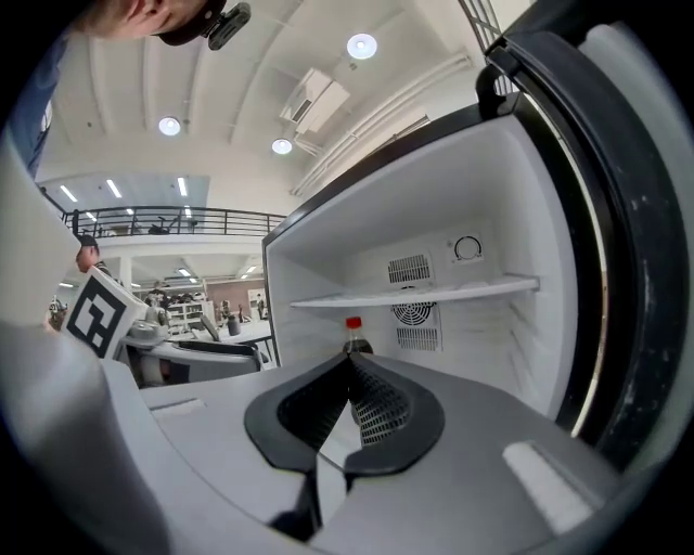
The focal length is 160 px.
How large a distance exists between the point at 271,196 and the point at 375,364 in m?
4.978

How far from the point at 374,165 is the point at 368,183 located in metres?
0.017

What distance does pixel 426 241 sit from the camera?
0.293 meters

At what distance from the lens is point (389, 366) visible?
80mm

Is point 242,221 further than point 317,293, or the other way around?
point 242,221

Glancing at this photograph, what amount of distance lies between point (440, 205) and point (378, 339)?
0.315 m

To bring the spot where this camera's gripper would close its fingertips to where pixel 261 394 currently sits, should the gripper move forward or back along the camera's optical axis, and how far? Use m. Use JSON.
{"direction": "back", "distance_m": 0.053}

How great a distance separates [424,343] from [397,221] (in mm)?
245

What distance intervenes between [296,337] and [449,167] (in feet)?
1.154

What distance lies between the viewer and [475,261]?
23.8 cm

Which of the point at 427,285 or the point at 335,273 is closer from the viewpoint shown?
the point at 427,285

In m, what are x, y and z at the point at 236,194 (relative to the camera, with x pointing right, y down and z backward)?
(-2.782, -2.004, -3.375)

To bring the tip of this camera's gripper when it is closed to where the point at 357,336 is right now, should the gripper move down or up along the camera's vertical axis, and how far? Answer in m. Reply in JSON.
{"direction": "down", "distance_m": 0.063}

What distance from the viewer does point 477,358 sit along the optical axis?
234 mm

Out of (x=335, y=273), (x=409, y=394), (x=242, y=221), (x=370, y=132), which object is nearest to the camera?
(x=409, y=394)

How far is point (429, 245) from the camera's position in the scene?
11.42 inches

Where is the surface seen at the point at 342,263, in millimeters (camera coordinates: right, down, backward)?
(-17, -29, -424)

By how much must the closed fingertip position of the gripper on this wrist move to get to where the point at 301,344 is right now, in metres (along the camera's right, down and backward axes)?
(-0.089, 0.090, -0.210)

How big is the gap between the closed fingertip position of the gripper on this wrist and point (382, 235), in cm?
23.2

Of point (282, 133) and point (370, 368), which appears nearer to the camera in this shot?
point (370, 368)

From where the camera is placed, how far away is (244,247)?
3.679 metres

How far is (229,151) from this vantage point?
3.009m

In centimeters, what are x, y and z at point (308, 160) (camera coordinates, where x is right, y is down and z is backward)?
(-116.1, -329.5, -410.3)

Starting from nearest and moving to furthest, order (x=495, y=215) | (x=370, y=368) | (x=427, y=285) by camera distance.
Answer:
(x=370, y=368), (x=495, y=215), (x=427, y=285)

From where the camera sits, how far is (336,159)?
139.91 inches

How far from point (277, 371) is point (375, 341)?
34.5 centimetres

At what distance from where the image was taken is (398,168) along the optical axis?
0.384 feet
